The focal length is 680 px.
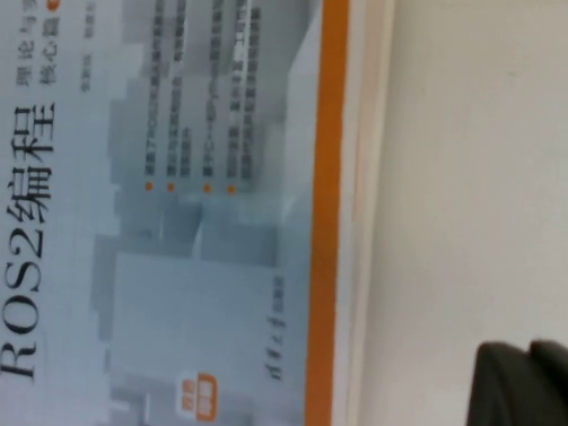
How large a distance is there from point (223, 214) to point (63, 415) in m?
0.093

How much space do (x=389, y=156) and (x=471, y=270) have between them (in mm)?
51

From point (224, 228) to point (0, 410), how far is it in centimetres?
11.3

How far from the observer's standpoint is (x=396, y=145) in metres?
0.258

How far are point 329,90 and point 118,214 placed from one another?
82 millimetres

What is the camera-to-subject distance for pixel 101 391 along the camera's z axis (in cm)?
22.7

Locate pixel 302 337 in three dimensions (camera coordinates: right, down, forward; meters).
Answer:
(0.005, 0.036, 0.199)

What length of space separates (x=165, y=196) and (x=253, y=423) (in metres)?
0.076

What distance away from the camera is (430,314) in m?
0.246

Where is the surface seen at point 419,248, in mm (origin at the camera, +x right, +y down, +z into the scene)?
(49, 13, 250)

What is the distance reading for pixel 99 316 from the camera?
22.8cm

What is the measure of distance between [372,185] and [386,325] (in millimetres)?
53

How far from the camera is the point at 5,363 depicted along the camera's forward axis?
0.244m

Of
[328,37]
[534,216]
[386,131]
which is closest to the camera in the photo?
[328,37]

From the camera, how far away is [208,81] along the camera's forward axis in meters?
0.217

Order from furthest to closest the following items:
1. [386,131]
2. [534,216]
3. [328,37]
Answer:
[386,131]
[534,216]
[328,37]

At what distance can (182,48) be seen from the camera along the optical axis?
22.3 centimetres

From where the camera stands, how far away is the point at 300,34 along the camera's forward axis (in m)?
0.207

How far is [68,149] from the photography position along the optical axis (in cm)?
23.6

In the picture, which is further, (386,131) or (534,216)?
(386,131)

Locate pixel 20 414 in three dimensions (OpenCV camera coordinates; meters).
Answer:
(-0.094, 0.072, 0.242)

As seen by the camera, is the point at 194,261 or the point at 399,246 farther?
the point at 399,246
